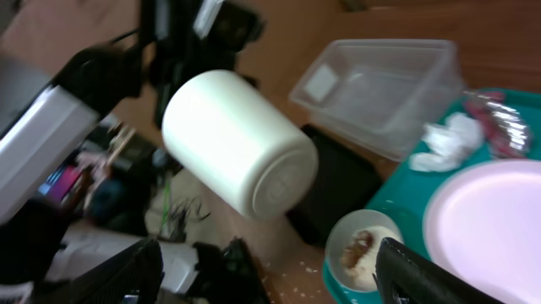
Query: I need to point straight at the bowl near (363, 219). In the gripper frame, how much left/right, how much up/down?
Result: Right 15.2 centimetres / down 21.1 centimetres.
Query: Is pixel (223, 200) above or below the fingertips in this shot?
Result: Above.
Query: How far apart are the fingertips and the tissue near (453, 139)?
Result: About 41.6 centimetres.
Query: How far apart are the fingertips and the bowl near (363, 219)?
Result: About 38.5 centimetres.
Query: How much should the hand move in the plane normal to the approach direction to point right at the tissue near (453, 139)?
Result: Right 27.3 centimetres / down 8.1 centimetres.
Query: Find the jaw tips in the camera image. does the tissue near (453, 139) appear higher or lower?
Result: Higher.
